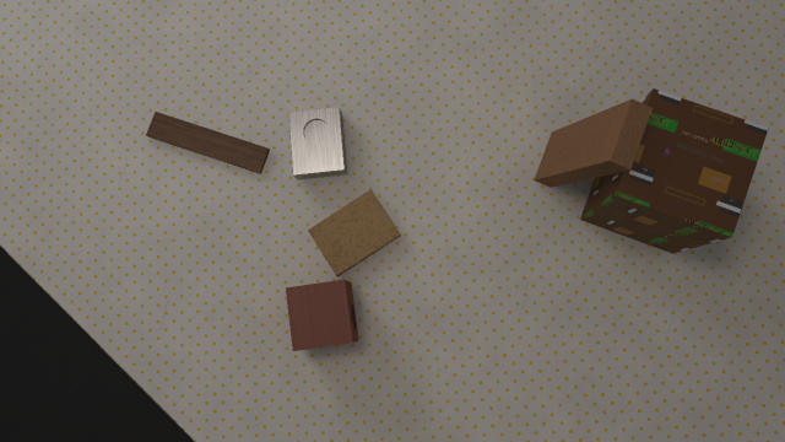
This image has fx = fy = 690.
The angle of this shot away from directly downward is 9 degrees.
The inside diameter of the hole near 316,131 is 2.7 centimeters.
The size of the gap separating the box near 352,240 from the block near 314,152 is 2.9 centimeters.
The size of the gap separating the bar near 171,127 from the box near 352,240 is 8.2 centimeters.
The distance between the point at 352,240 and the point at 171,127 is 23.6 centimeters.
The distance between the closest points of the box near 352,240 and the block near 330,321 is 0.7 centimeters.
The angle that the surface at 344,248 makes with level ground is 0 degrees.
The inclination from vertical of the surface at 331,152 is 90 degrees.
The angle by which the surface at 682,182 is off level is 0 degrees.
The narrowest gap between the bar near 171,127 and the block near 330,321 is 13.0 centimeters.
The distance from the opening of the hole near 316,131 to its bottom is 0.5 centimeters.
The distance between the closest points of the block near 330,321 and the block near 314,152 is 11.4 centimeters.
